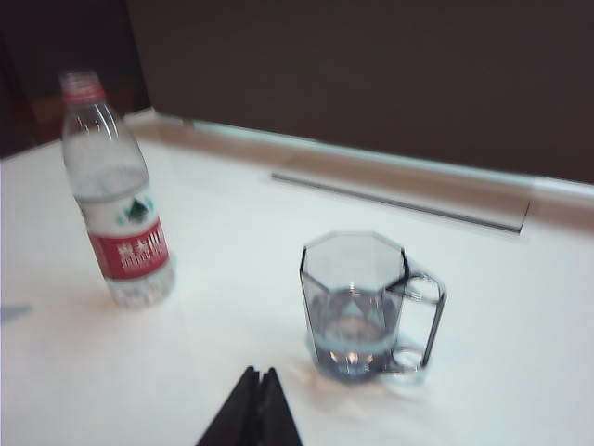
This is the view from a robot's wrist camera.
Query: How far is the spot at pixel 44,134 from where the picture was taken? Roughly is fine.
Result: approximately 2.59 meters
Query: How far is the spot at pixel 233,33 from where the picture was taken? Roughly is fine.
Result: approximately 0.74 meters
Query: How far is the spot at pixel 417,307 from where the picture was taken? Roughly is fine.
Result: approximately 0.41 meters
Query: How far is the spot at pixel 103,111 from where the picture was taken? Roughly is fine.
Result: approximately 0.35 meters
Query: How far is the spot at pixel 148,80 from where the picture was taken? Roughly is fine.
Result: approximately 0.92 meters
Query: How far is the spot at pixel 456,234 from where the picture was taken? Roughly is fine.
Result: approximately 0.52 meters
